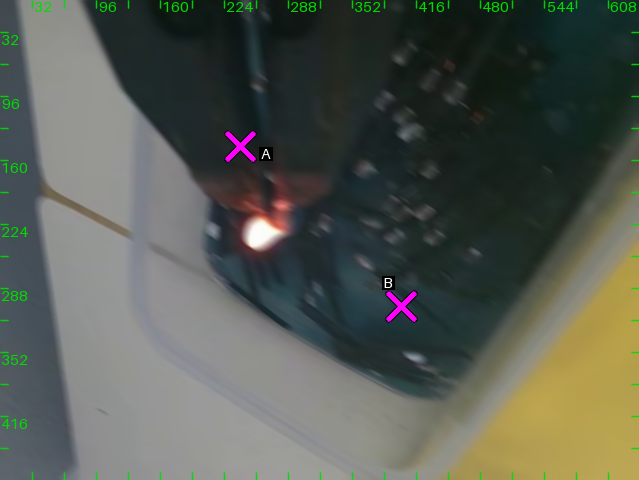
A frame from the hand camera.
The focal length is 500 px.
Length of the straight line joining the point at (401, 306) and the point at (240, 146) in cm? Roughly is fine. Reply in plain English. Roughly 14 cm in a straight line.
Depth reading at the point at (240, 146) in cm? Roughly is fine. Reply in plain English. I'd say 7 cm.
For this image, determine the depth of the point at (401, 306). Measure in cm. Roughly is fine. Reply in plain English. Estimated at 20 cm.
